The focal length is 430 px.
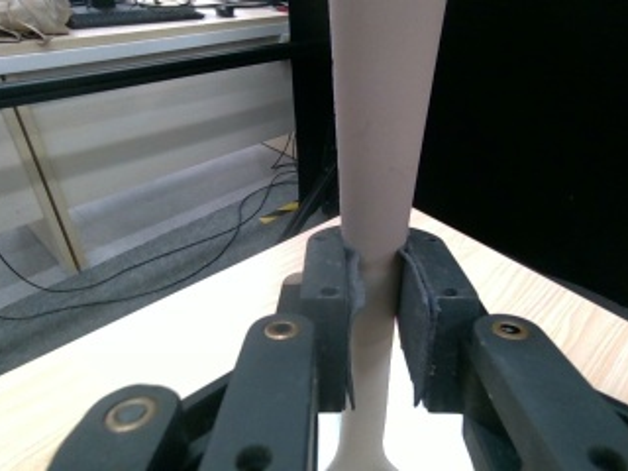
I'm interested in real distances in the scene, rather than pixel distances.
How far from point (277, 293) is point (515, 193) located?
866 mm

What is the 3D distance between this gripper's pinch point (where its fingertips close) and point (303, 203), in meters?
1.418

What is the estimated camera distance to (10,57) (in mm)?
1118

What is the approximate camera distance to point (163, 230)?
181.8 centimetres

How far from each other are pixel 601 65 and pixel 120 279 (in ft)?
5.142

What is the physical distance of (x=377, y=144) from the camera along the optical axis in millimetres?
79

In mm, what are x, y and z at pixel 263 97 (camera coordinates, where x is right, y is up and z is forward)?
(-214, 597, 1850)

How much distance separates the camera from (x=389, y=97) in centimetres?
7.3

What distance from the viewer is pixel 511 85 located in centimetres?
101.7

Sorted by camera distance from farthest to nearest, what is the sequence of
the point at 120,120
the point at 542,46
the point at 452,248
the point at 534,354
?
1. the point at 120,120
2. the point at 542,46
3. the point at 452,248
4. the point at 534,354

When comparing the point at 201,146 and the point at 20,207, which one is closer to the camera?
the point at 20,207

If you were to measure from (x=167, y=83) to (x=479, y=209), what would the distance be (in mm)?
1127

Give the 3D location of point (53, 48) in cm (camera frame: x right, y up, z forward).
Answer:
(-71.0, 51.3, 118.8)

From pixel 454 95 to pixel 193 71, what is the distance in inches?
26.78

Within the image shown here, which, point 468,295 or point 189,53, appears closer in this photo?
point 468,295

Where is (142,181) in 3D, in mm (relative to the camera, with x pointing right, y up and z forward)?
(-632, 199, 1598)

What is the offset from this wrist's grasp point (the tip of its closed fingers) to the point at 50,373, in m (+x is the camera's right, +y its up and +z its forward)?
(-0.267, -0.125, 0.304)

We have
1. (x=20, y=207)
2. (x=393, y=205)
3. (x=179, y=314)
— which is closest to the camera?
(x=393, y=205)

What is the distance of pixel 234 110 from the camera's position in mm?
1767

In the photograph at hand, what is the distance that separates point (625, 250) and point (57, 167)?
5.342ft

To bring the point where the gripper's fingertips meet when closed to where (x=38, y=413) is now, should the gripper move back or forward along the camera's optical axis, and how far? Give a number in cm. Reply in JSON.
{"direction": "forward", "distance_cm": 27.1}

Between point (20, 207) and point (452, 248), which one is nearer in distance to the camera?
point (452, 248)

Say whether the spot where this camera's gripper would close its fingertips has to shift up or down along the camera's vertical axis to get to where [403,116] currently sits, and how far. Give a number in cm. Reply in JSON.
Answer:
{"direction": "up", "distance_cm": 2.9}

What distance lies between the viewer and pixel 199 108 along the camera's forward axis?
1639 millimetres

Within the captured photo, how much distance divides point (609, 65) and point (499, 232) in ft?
1.620

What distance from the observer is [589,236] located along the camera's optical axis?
1.049 m

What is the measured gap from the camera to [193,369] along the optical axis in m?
0.423
